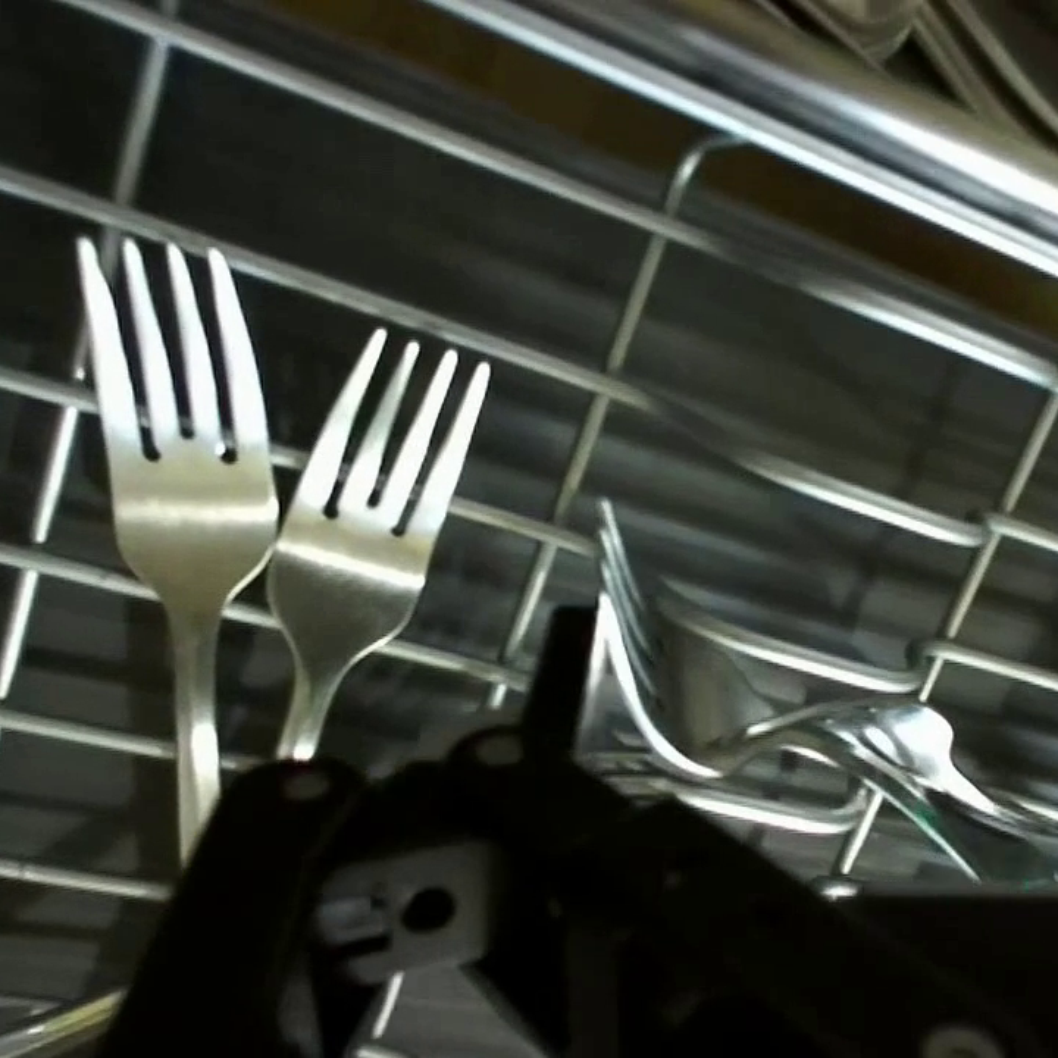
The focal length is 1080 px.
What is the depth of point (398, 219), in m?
0.193
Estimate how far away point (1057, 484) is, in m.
0.244
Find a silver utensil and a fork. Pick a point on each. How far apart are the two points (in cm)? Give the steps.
Silver utensil: at (353, 556), depth: about 20.4 cm
Fork: at (188, 468), depth: about 19.0 cm
Offset in the image plane: about 2.9 cm
Depth offset = 20.4 - 19.0 = 1.4 cm
Total distance = sqrt(offset in the image plane^2 + depth offset^2) = sqrt(2.9^2 + 1.4^2) = 3.2 cm
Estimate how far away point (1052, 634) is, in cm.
25.7
